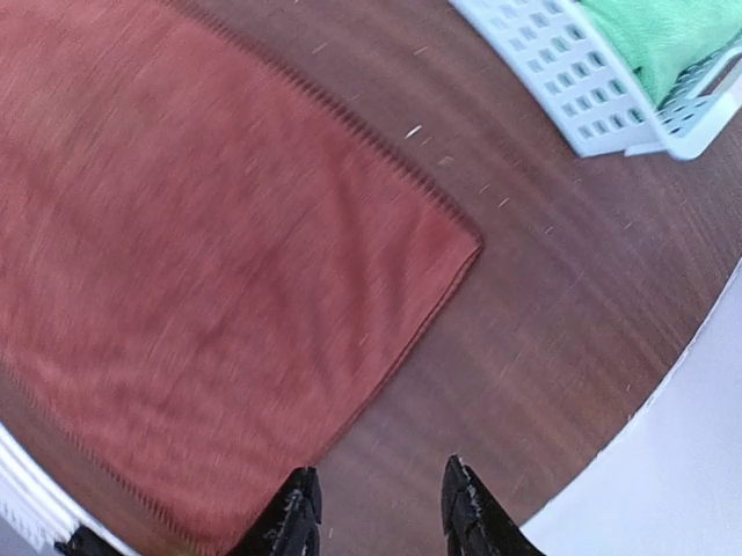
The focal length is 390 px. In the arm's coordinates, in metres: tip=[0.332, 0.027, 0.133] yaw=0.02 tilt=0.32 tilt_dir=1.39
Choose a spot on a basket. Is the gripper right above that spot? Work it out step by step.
Basket: at (547, 39)
Spot straight below the gripper: (366, 352)
Offset right in the picture ≈ 0.086 m
Offset up in the picture ≈ 0.156 m
Picture right, in the arm's axes = (cos(yaw), sin(yaw)) = (cos(0.02), sin(0.02)) = (1.000, 0.020)
Picture up, in the arm's axes = (-sin(yaw), cos(yaw)) = (-0.020, 1.000)
Move = offset right × picture right + offset up × picture up = 0.086 × (1.000, 0.020) + 0.156 × (-0.020, 1.000) = (0.083, 0.158) m
New position = tip + move = (0.332, 0.027) + (0.083, 0.158) = (0.415, 0.185) m
Distance to move = √(0.083² + 0.158²) = 0.178 m
Lined up (within 0.02 m)? 0.178 ≥ 0.02, so no
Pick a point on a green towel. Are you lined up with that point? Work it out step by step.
Green towel: at (661, 37)
Spot straight below the gripper: (366, 352)
Offset right in the picture ≈ 0.146 m
Offset up in the picture ≈ 0.165 m
Picture right, in the arm's axes = (cos(yaw), sin(yaw)) = (cos(0.02), sin(0.02)) = (1.000, 0.020)
Picture up, in the arm's axes = (-sin(yaw), cos(yaw)) = (-0.020, 1.000)
Move = offset right × picture right + offset up × picture up = 0.146 × (1.000, 0.020) + 0.165 × (-0.020, 1.000) = (0.143, 0.168) m
New position = tip + move = (0.332, 0.027) + (0.143, 0.168) = (0.475, 0.195) m
Distance to move = √(0.143² + 0.168²) = 0.221 m
Lined up (within 0.02 m)? 0.221 ≥ 0.02, so no
